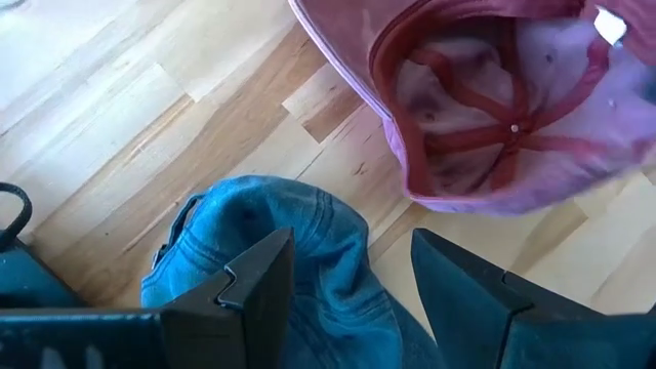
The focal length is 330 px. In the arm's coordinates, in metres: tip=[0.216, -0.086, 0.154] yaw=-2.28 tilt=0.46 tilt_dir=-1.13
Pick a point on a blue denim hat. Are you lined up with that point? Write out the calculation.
Blue denim hat: at (333, 251)
Going straight down, the gripper lands at: (315, 229)
Gap right in the picture: about 0.012 m
Gap up in the picture: about -0.015 m
Picture right, in the arm's axes = (cos(yaw), sin(yaw)) = (cos(-2.28), sin(-2.28)) = (-0.651, -0.759)
Picture up, in the arm's axes = (-sin(yaw), cos(yaw)) = (0.759, -0.651)
Move = gap right * picture right + gap up * picture up = 0.012 * (-0.651, -0.759) + (-0.015) * (0.759, -0.651) = (-0.019, 0.001) m
Goal = tip + move = (0.216, -0.086) + (-0.019, 0.001) = (0.197, -0.085) m
Length of the move = sqrt((-0.019)^2 + 0.001^2) = 0.019 m
Lined up (within 0.02 m)? 0.019 < 0.02, so yes
